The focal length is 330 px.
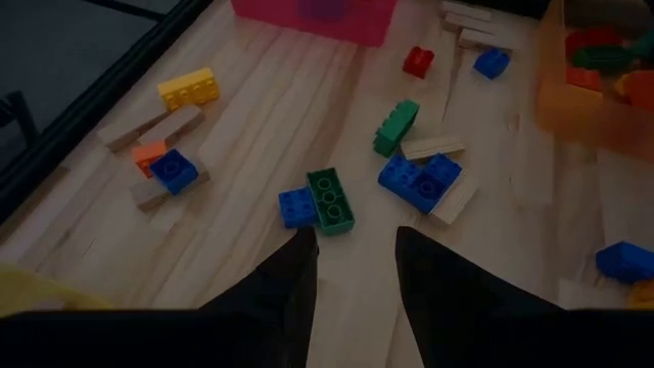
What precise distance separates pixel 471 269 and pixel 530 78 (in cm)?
48.6

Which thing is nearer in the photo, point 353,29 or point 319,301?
point 319,301

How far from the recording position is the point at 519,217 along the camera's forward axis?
34.6 centimetres

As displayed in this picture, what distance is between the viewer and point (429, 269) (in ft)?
0.26

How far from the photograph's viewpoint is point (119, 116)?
39.6 cm

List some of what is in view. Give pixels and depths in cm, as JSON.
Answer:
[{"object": "green brick", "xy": [331, 199], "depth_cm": 32.9}]

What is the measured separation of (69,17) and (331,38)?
2.10m

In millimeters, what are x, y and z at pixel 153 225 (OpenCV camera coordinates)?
(-174, 38, 327)

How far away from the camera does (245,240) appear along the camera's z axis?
322mm

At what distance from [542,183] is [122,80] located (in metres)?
0.52

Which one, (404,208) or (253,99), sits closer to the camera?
(404,208)

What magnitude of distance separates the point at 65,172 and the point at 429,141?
40.0cm

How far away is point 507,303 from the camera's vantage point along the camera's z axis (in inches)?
2.36

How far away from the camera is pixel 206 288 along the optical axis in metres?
0.30

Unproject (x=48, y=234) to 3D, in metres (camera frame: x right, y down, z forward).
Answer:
(-0.273, 0.046, 0.318)

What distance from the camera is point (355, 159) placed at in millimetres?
375

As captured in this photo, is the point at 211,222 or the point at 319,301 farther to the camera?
the point at 211,222

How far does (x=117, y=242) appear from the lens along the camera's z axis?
31.6 centimetres
